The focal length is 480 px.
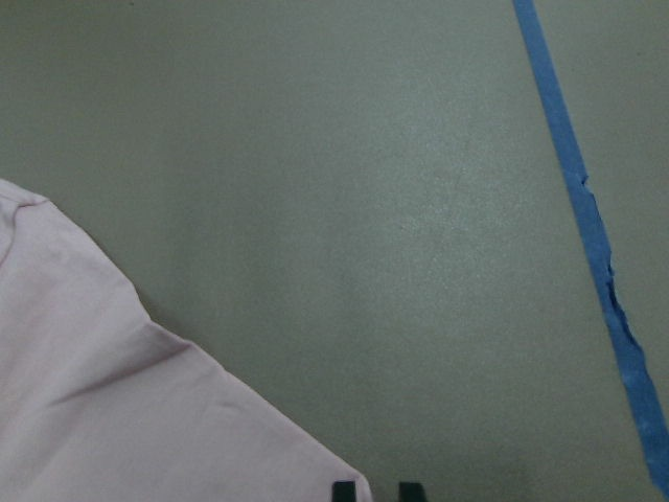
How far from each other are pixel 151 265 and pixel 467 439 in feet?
0.469

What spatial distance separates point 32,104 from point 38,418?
164 mm

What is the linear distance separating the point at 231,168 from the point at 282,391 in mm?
105

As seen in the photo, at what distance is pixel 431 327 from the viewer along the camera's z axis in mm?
183

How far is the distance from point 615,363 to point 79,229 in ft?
0.731

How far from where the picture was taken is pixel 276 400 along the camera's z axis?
0.581 feet

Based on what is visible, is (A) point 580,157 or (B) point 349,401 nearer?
(B) point 349,401

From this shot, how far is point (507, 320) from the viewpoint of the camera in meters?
0.182

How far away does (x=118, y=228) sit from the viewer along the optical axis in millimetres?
215

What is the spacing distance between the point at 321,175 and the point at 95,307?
0.110m

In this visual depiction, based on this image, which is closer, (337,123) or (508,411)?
(508,411)

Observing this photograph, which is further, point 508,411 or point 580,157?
point 580,157

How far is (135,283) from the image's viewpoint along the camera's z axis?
203mm

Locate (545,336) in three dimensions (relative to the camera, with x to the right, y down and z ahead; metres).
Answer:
(0.077, 0.032, 0.178)

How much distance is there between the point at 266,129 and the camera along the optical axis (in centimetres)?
23.2

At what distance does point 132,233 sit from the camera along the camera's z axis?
0.701ft

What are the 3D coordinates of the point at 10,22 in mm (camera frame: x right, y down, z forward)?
(-192, -134, 284)

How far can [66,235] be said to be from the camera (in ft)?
0.695

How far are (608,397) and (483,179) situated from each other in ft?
0.318

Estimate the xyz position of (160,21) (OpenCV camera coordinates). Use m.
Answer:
(-0.099, -0.128, 0.272)

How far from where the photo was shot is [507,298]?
185 mm

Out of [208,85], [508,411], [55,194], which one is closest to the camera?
[508,411]

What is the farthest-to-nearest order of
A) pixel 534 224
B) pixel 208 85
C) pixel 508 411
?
pixel 208 85 > pixel 534 224 > pixel 508 411
